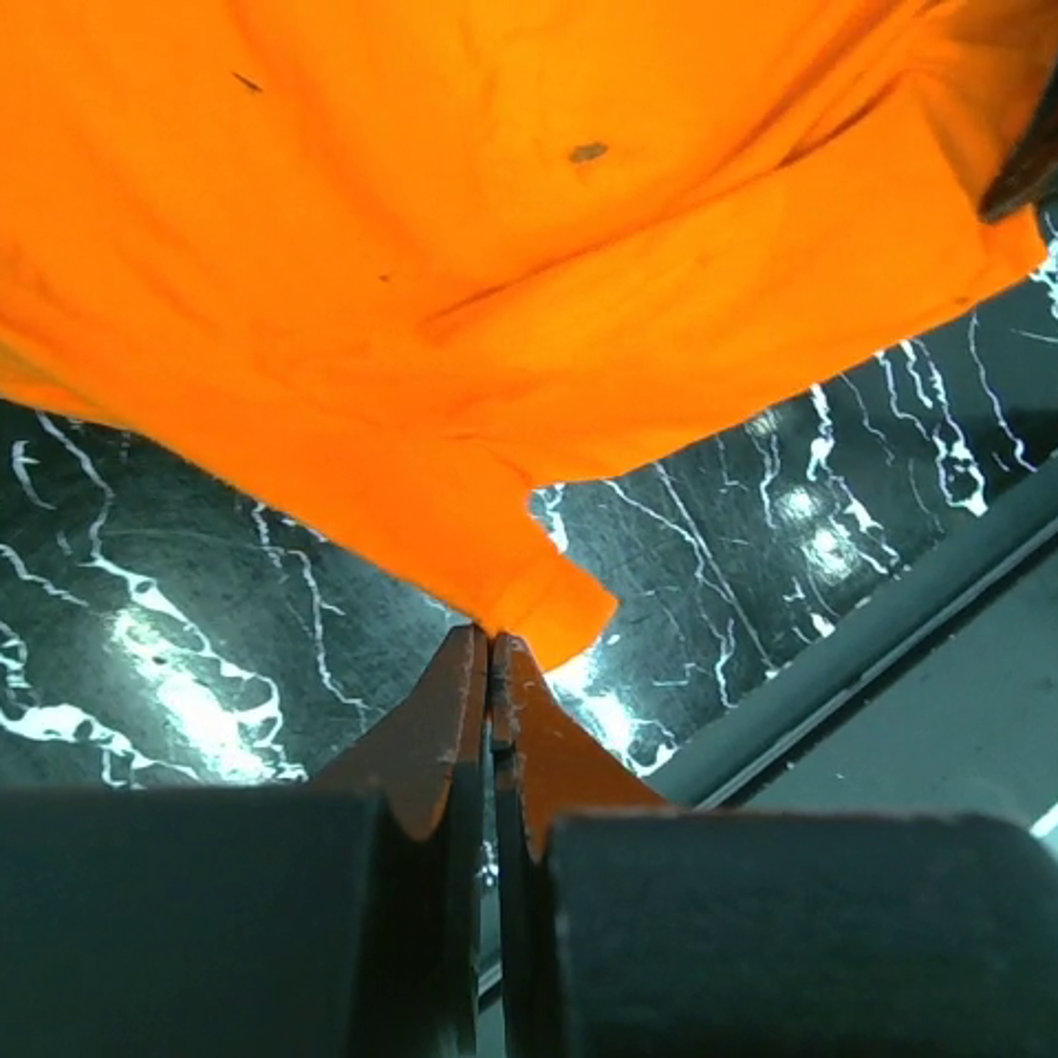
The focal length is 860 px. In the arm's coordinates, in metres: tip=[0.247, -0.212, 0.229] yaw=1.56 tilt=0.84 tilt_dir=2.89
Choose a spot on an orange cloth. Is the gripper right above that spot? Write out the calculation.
Orange cloth: pixel (415, 263)
Spot straight below the gripper: (370, 560)
Gap right in the image ≈ 0.020 m
Gap up in the image ≈ 0.117 m
Image right, in the arm's axes = (cos(yaw), sin(yaw)) = (cos(1.56), sin(1.56)) = (0.011, 1.000)
Image up, in the arm's axes = (-sin(yaw), cos(yaw)) = (-1.000, 0.011)
Move = gap right * image right + gap up * image up = 0.020 * (0.011, 1.000) + 0.117 * (-1.000, 0.011) = (-0.117, 0.021) m
Target = tip + move = (0.247, -0.212) + (-0.117, 0.021) = (0.130, -0.191) m
Length of the move = sqrt((-0.117)^2 + 0.021^2) = 0.119 m
Lined up (within 0.02 m)? 0.119 >= 0.02, so no
